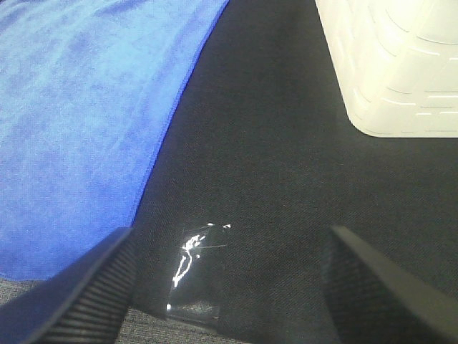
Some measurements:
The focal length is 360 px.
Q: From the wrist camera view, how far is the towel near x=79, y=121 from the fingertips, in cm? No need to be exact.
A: Approximately 35 cm
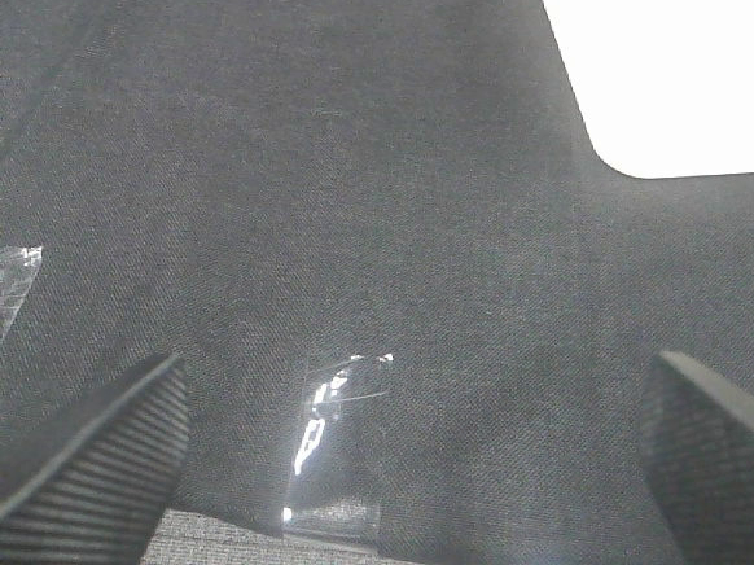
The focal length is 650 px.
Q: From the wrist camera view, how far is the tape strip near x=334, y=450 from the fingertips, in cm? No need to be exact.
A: Approximately 22 cm
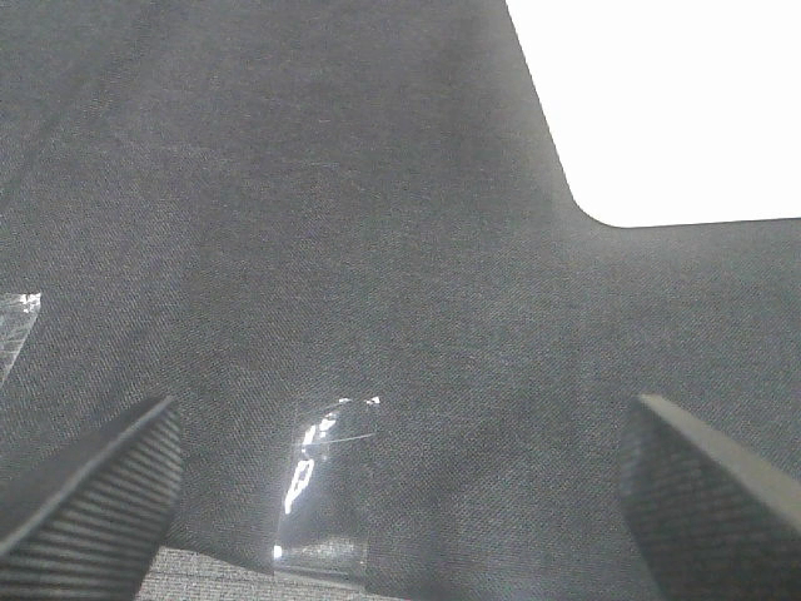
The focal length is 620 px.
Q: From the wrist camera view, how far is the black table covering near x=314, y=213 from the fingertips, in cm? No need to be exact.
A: Approximately 32 cm
